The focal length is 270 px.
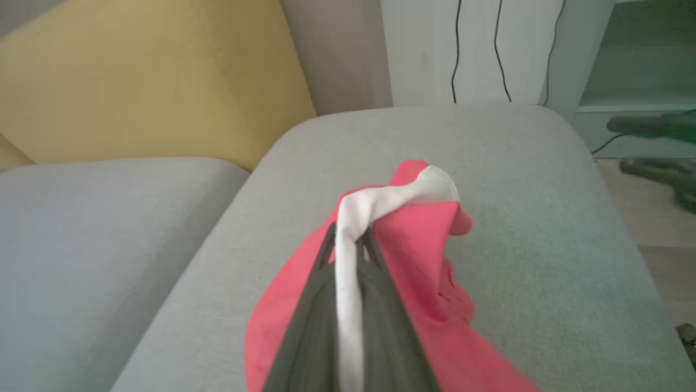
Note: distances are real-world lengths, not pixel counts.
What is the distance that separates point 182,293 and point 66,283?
0.262 meters

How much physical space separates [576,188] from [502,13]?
0.710m

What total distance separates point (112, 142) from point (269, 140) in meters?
0.470

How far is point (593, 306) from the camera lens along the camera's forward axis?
0.215 meters

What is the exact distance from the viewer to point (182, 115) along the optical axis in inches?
22.30

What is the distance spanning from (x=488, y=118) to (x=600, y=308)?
0.311 meters

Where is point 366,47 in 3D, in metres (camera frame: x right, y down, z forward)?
(0.048, -0.416, 0.682)

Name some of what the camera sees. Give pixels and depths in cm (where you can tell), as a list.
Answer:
- white wall (478, 49): 81.6 cm
- cloth (424, 256)

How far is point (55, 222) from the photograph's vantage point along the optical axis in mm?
548

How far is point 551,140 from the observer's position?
1.179 feet

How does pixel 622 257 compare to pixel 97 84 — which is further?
pixel 97 84

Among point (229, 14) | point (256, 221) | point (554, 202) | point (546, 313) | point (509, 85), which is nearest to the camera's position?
point (546, 313)

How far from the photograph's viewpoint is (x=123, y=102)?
1.909 feet

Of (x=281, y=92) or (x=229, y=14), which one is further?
(x=281, y=92)

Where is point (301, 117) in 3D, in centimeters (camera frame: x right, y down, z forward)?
(-12.8, -24.9, 72.9)

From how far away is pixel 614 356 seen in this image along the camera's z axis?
18.9 centimetres

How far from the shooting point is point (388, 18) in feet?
2.701

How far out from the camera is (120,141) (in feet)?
2.263
